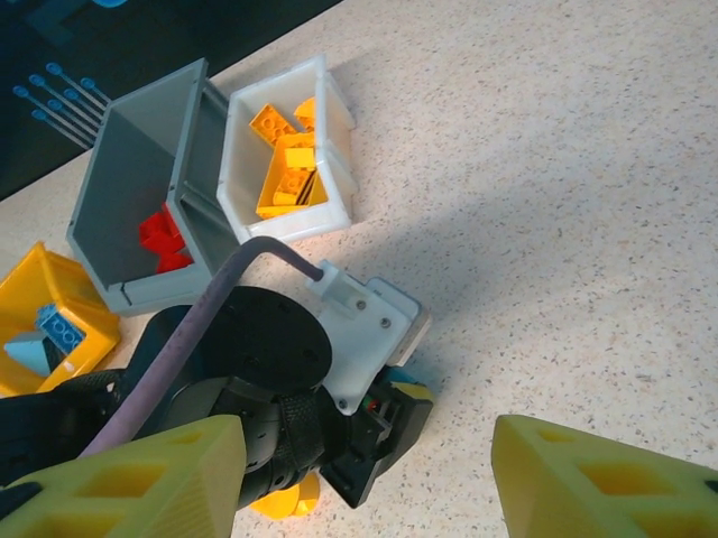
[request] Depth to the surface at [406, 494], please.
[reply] 32 cm
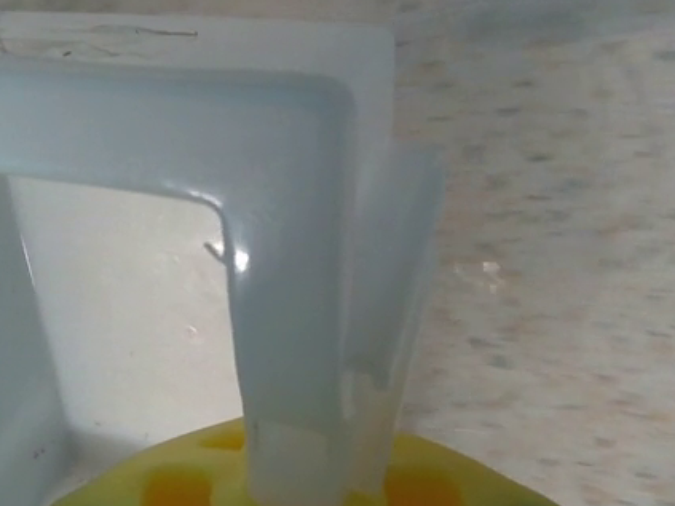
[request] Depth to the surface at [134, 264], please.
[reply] 17 cm
